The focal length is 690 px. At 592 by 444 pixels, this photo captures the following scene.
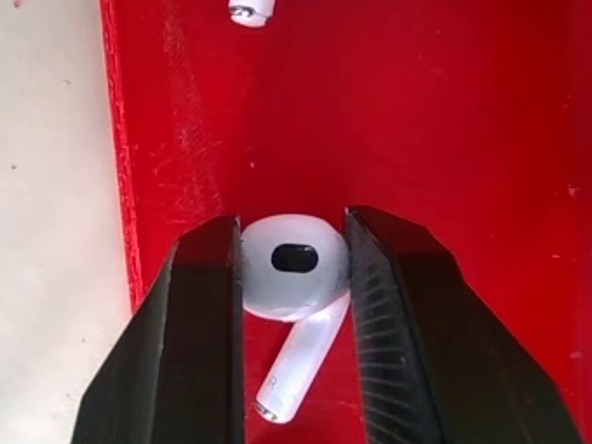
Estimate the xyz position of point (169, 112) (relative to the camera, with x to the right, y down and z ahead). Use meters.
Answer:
(-0.022, -0.019, 0.116)

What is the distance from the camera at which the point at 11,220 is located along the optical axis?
0.377 feet

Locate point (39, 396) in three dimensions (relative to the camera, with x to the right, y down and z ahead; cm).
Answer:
(-4.5, 3.1, 12.1)

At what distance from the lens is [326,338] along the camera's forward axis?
115 millimetres

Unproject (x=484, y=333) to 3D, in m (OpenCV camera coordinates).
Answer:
(0.019, 0.011, 0.070)

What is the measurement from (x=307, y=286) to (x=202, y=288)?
2.6cm

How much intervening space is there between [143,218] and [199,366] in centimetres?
5.7

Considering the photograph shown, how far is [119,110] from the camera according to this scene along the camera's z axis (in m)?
0.12

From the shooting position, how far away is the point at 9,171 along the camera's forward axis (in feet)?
0.37

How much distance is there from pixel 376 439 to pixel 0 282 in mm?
71

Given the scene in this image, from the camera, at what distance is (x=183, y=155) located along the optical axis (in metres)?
0.12

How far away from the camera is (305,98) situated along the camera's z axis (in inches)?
4.51

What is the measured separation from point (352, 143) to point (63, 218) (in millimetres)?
51

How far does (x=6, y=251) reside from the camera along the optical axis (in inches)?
4.56

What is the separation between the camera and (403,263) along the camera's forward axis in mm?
79

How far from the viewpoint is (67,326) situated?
0.12 meters

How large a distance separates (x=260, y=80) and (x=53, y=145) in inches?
1.44
